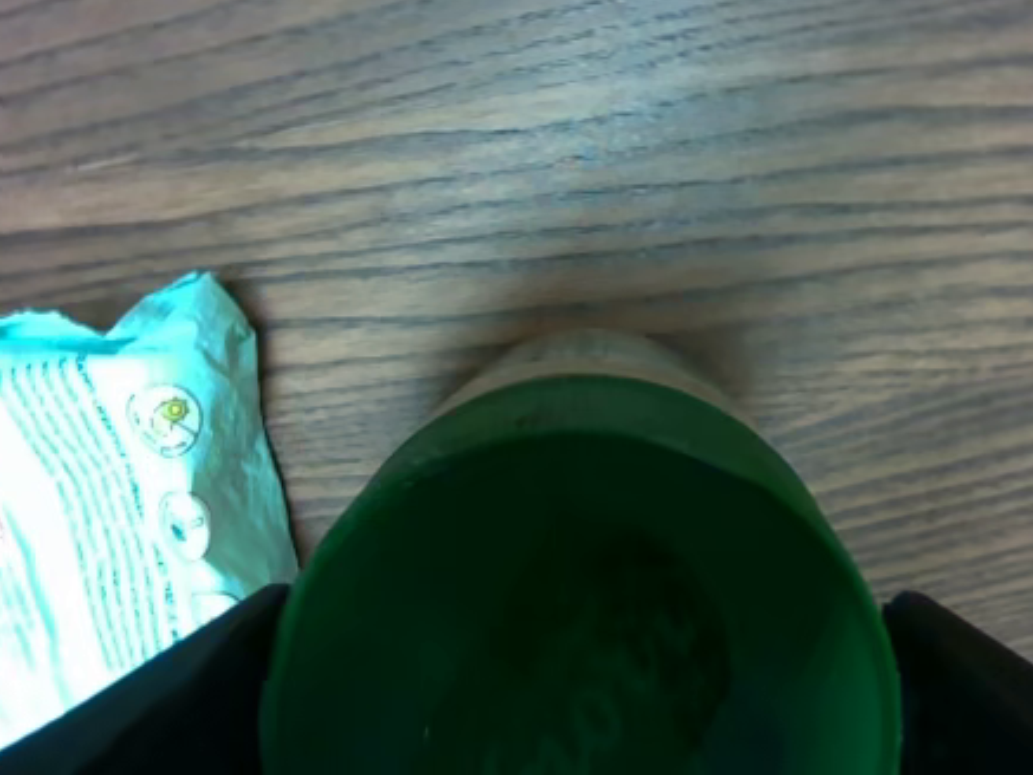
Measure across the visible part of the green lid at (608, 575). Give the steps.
Physical size ≈ 5.2 cm
Endpoints: (303, 575), (856, 575)
Size in the image = 856 − 303 = 553 px
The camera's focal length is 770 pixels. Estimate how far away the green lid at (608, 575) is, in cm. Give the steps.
Distance from the camera = focal length × physical size ÷ size in the image = 770 × 5.2 ÷ 553 = 7.2 cm
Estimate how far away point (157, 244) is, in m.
0.15
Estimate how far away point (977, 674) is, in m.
0.07
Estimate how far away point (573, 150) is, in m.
0.15
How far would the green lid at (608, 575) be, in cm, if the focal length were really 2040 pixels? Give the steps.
Distance from the camera = focal length × physical size ÷ size in the image = 2040 × 5.2 ÷ 553 = 19.2 cm
